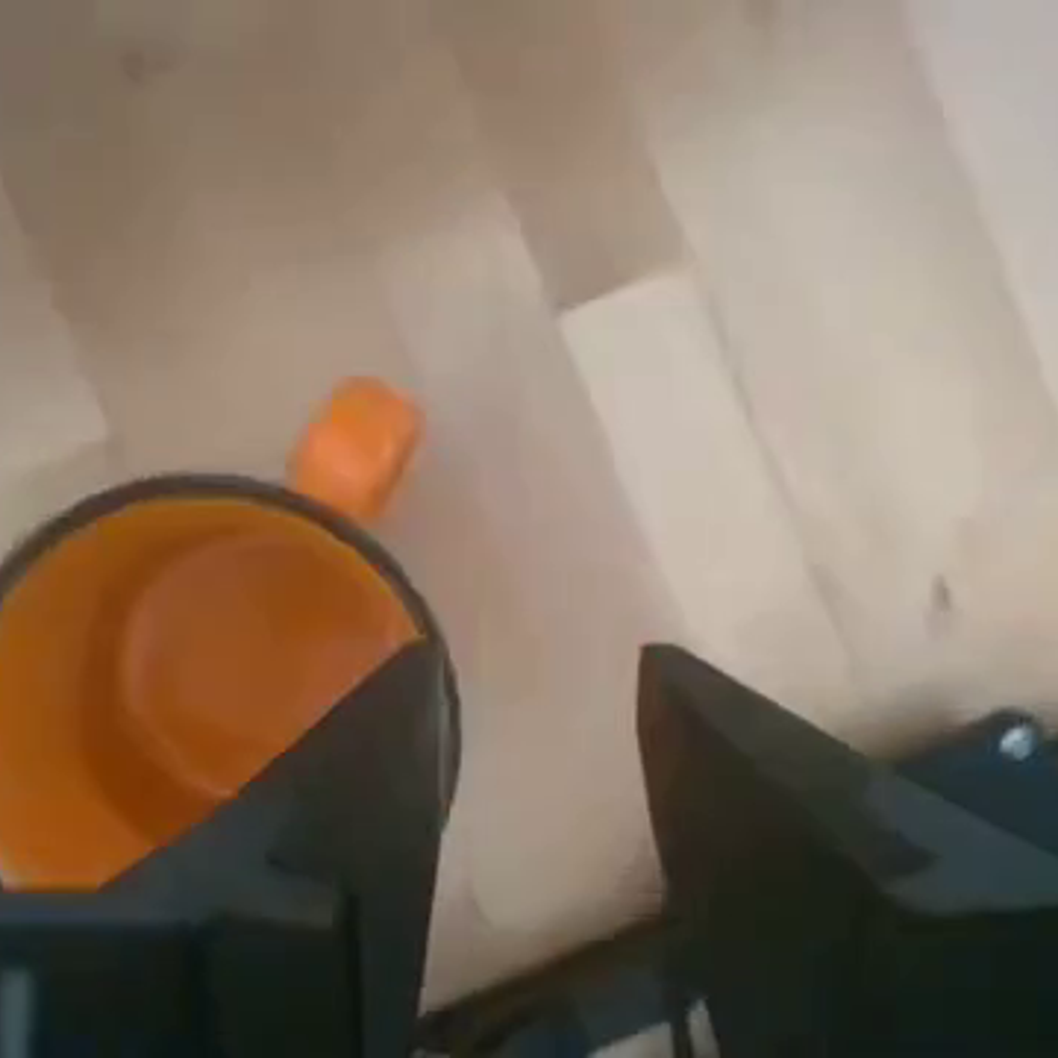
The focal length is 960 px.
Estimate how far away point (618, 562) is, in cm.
30.5
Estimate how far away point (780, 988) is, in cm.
7.0
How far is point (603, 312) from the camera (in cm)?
30.0
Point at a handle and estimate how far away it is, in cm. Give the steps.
Pixel: (360, 442)
Endpoints: (310, 421), (404, 469)
Apparent size = sqrt((404 - 310)^2 + (469 - 421)^2) = 106 px
Actual size ≈ 2.5 cm
Depth = focal length * actual size / apparent size = 960 * 2.5 / 106 = 22.6 cm
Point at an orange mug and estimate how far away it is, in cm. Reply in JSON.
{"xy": [166, 706], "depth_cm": 29.6}
